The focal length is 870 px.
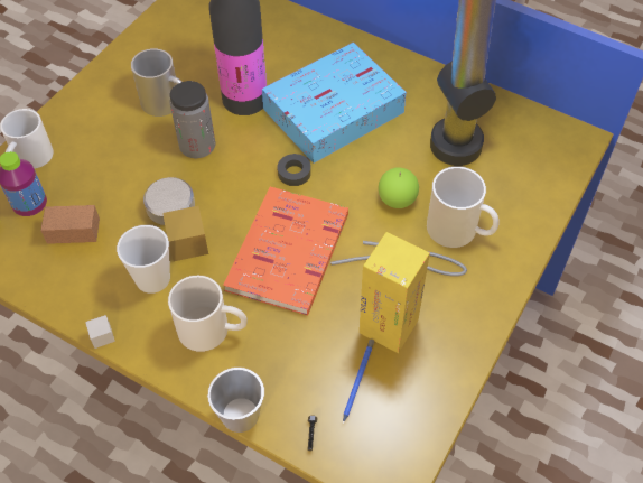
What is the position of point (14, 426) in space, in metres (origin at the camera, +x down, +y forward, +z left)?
(0.406, 1.967, 0.676)

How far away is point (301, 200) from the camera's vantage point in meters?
1.53

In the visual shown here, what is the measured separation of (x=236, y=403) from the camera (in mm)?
1335

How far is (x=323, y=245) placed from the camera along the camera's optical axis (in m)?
1.48

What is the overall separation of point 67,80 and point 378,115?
1280mm

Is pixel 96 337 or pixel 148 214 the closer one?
pixel 96 337

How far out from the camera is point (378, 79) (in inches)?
64.55

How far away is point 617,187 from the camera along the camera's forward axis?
232.3cm

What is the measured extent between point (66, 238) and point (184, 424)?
638 millimetres

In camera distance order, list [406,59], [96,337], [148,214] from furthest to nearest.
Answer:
[406,59] → [148,214] → [96,337]

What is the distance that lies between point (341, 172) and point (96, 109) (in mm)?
489

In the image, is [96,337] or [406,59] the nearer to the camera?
[96,337]

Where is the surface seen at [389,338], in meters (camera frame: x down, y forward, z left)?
(0.152, 1.362, -0.106)

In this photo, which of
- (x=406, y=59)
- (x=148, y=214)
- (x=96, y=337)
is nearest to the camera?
(x=96, y=337)

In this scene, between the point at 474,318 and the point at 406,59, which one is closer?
the point at 474,318

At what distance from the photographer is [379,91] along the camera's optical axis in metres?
1.62

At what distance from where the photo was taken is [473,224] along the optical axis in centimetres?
145.4

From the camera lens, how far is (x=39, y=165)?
1.59 meters

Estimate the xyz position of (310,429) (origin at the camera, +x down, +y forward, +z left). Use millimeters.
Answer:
(279, 1305, 15)

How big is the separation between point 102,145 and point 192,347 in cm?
46.8

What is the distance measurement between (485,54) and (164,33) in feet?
2.37

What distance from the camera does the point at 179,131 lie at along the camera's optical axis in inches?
61.04

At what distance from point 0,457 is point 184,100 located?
3.101 feet
